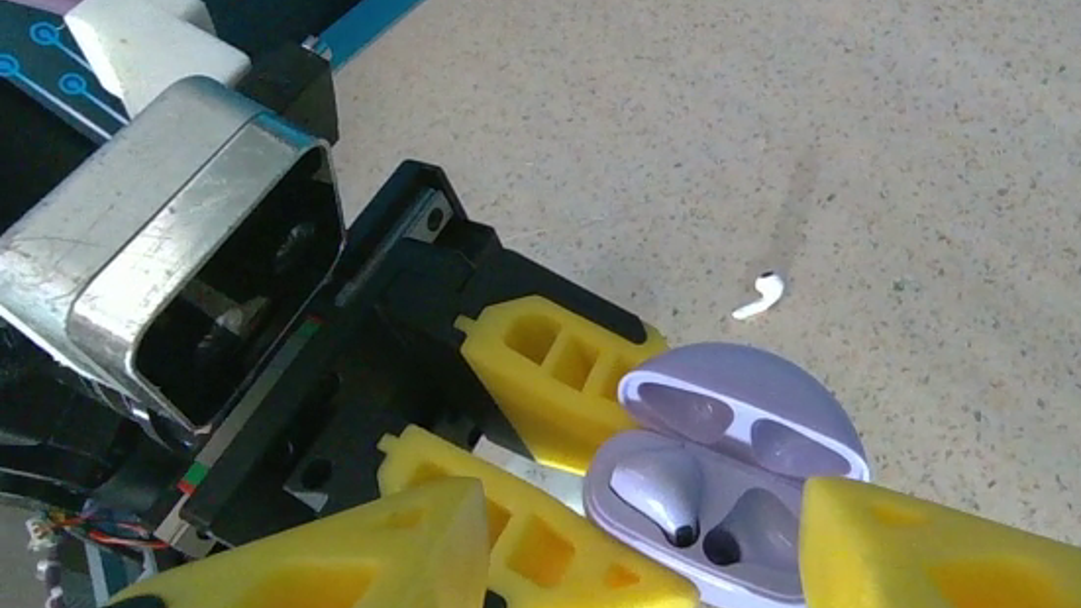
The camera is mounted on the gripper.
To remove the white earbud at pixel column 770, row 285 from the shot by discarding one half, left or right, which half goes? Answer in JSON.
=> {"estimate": "right"}
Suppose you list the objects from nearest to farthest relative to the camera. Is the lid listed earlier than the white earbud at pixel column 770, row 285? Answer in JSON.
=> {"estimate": "yes"}
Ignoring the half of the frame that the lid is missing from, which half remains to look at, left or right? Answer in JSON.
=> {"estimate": "right"}
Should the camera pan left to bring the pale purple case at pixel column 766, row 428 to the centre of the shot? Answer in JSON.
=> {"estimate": "no"}
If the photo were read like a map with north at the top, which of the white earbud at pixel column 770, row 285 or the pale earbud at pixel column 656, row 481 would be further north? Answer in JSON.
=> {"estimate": "the white earbud"}
